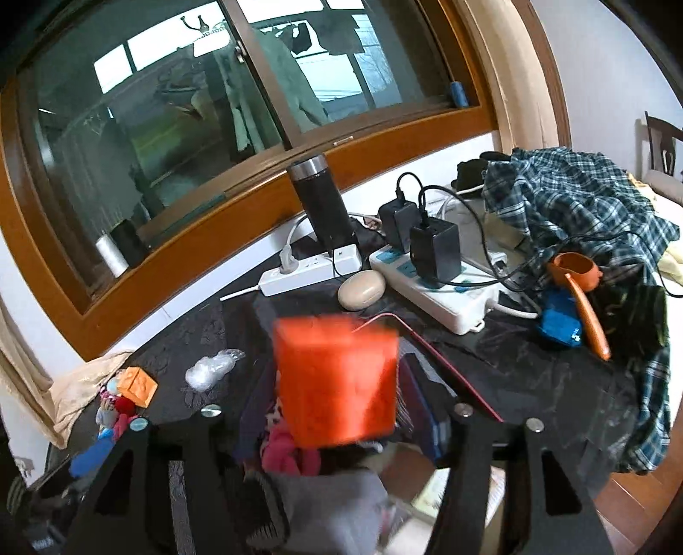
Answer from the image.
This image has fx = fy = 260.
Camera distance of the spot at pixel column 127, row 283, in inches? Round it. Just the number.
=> 18
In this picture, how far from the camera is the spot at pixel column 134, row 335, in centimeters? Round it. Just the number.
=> 51
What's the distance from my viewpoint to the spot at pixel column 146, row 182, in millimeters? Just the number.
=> 620
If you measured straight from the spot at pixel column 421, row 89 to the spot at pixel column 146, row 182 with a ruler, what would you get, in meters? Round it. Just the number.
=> 1.00
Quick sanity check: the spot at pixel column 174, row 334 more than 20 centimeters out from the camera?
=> yes
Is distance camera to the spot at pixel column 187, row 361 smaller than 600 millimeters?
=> yes
